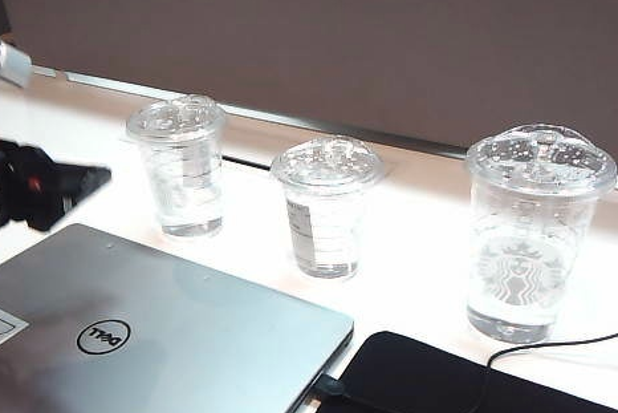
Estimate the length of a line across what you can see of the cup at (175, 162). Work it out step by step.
True span ≈ 13.8 cm
Edges: (175, 97), (175, 235)
Span in pixels = 235 - 97 = 138 px
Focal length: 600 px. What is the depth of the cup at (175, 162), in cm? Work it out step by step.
Distance from the camera = focal length × true span / span in pixels = 600 × 13.8 / 138 = 60.0 cm
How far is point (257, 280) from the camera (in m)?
0.56
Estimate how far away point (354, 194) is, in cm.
49.4
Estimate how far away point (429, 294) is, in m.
0.53
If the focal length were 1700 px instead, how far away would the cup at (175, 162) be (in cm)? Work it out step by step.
Distance from the camera = focal length × true span / span in pixels = 1700 × 13.8 / 138 = 170.0 cm
